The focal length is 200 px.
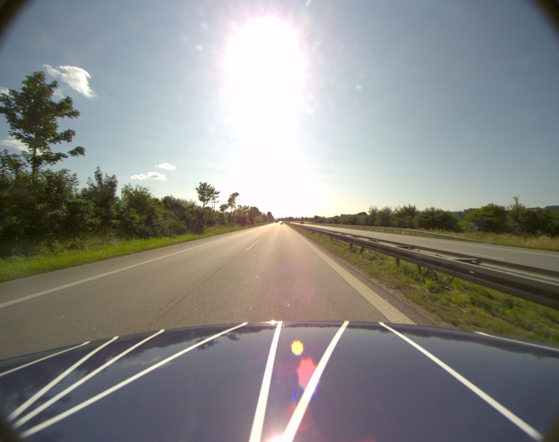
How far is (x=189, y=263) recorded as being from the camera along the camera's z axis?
817cm

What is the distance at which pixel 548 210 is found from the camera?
61.9 ft

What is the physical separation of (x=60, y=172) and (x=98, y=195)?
3.40 metres

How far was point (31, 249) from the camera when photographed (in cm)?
918

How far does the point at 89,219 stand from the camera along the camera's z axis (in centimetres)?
1272

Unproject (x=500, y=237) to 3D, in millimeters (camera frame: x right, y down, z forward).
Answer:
(23395, 1463, 20863)

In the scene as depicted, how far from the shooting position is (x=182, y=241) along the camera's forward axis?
1739 centimetres

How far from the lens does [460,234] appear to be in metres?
26.2

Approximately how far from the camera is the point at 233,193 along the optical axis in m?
64.8

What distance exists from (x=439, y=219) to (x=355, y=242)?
3139 cm

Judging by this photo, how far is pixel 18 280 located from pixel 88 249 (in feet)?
20.1

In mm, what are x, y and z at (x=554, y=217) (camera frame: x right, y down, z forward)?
(26077, -519, 18666)

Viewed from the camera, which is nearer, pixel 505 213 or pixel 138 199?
pixel 138 199

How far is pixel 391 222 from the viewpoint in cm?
4415

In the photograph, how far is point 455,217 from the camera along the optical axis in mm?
29765

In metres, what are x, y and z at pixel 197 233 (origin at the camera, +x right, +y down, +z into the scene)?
(-11.62, 1.40, 27.35)

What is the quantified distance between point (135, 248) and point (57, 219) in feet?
14.5

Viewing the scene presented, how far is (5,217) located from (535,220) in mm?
39212

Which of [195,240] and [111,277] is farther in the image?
[195,240]

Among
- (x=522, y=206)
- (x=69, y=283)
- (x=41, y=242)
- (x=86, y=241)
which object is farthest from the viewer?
(x=522, y=206)

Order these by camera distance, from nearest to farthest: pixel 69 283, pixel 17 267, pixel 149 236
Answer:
pixel 69 283 → pixel 17 267 → pixel 149 236

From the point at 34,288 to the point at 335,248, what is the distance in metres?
11.3
